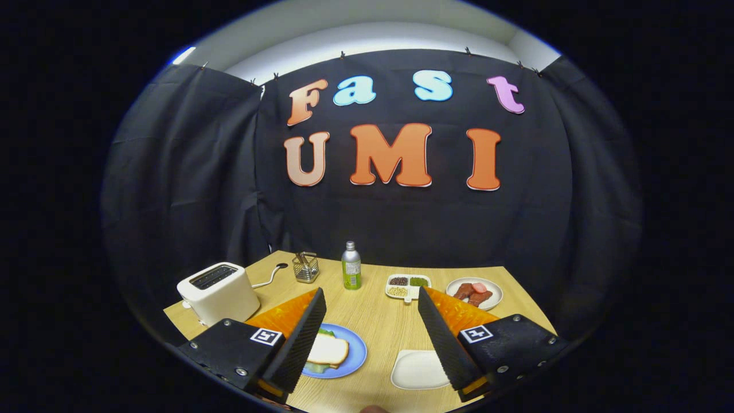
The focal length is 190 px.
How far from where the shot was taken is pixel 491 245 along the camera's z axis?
72.0 centimetres

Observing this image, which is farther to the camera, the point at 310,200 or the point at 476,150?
the point at 310,200

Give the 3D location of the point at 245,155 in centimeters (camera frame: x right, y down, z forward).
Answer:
(-85.2, -44.7, 99.2)

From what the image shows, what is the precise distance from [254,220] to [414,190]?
3.322 ft

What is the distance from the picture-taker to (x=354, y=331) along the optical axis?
1.293ft

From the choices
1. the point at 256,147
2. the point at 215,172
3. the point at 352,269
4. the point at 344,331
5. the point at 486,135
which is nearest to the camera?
the point at 344,331

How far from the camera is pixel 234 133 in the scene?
0.90m

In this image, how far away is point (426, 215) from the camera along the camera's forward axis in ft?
2.60

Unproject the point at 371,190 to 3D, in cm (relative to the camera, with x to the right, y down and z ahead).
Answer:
(-0.6, -12.1, 85.0)

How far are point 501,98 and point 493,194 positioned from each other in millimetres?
572

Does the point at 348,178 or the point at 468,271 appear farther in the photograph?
the point at 348,178

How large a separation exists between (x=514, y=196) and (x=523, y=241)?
0.808 ft

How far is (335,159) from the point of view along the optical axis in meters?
0.88

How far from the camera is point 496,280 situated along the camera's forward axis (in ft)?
1.86

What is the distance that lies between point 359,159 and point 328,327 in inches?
30.15

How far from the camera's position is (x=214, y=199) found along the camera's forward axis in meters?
0.84

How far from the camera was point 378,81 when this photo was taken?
0.74 metres

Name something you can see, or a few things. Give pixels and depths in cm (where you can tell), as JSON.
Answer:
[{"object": "white toaster", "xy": [219, 293]}, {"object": "bread", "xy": [328, 349]}, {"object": "pale wood counter", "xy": [373, 321], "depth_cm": 43.7}, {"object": "white tray", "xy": [417, 370]}, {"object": "blue plate", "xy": [355, 355]}]
